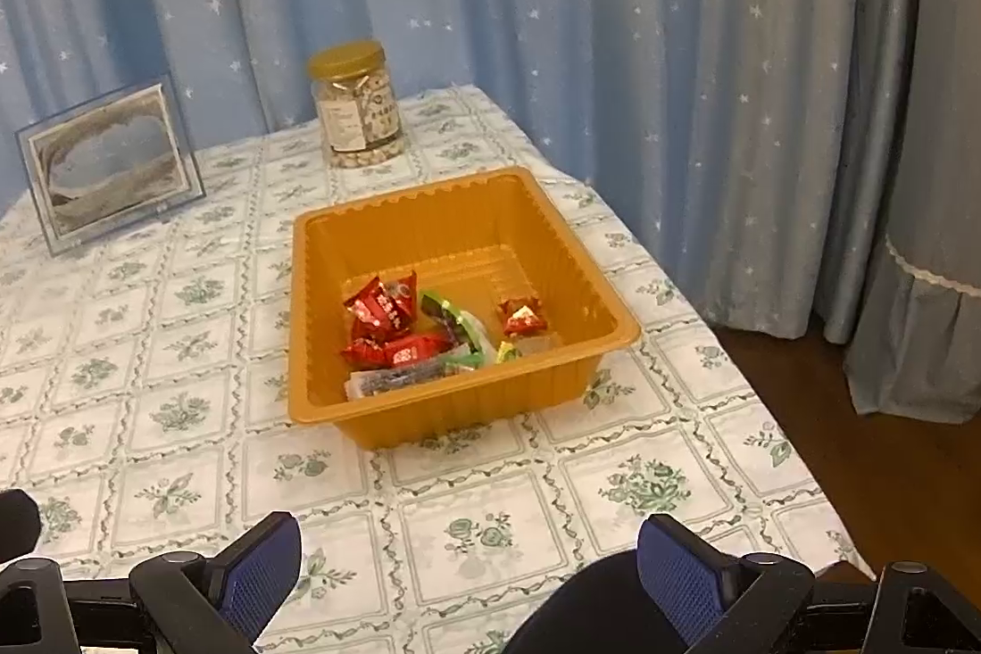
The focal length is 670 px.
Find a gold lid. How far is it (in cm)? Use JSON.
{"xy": [354, 58], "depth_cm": 72.0}
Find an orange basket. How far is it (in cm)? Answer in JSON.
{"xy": [483, 235], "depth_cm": 59.9}
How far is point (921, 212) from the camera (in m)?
1.06
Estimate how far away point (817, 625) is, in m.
0.08
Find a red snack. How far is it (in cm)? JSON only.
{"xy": [384, 320], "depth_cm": 49.8}
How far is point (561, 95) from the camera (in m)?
1.12
